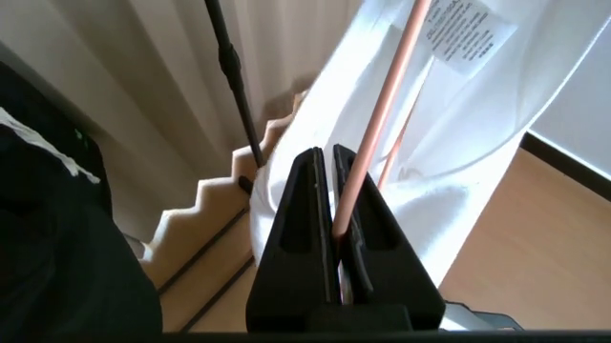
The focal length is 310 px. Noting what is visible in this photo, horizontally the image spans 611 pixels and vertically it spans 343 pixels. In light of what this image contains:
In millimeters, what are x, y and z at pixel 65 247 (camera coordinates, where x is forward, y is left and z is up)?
(380, 290, -94)

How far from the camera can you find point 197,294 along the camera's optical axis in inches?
44.04

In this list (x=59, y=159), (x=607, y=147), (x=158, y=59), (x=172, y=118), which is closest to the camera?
(x=59, y=159)

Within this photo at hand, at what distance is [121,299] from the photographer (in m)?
0.44

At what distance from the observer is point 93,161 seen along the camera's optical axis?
0.58m

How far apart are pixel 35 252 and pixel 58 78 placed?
41.5 centimetres

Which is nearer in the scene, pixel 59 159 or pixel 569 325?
pixel 59 159

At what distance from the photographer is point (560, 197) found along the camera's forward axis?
48.12 inches

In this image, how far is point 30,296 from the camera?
12.08 inches

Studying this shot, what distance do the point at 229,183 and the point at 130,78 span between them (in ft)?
2.14

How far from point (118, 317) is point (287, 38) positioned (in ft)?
3.06

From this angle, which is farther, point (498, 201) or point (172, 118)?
point (498, 201)

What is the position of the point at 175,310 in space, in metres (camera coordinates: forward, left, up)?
(1.097, 0.449, -0.494)

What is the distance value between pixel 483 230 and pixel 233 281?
96.9 cm

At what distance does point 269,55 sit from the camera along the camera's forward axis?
1.05 metres

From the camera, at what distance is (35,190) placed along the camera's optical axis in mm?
368

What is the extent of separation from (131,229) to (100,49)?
625mm

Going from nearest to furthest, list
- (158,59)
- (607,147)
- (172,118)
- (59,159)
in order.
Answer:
(59,159) < (158,59) < (172,118) < (607,147)

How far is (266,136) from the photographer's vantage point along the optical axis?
1396 mm

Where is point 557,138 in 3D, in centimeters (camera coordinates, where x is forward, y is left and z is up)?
(121.0, -100.7, 13.0)

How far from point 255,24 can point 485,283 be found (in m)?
1.17

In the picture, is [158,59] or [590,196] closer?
[158,59]

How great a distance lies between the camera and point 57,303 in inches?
13.29
